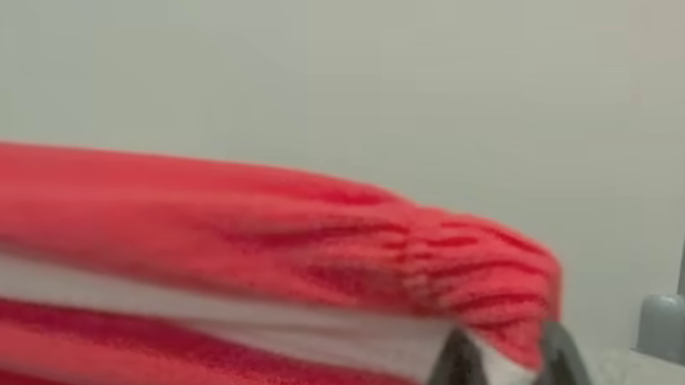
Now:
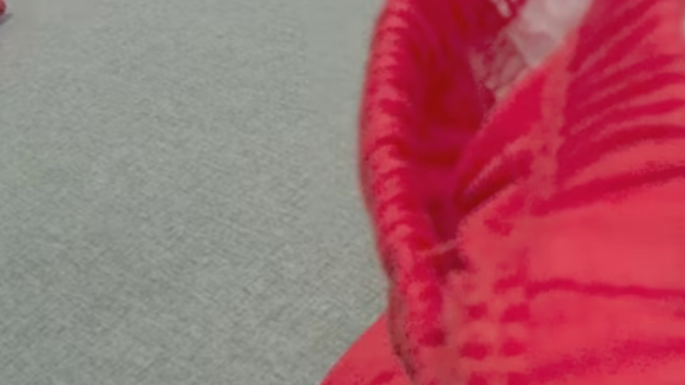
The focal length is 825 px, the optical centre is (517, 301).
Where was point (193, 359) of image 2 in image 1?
out of view
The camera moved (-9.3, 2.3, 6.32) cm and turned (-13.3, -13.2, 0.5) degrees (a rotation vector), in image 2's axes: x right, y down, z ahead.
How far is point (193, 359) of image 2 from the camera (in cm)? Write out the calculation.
Same point in image 1: out of view, so can't triangulate
Depth ≈ 20.7 cm
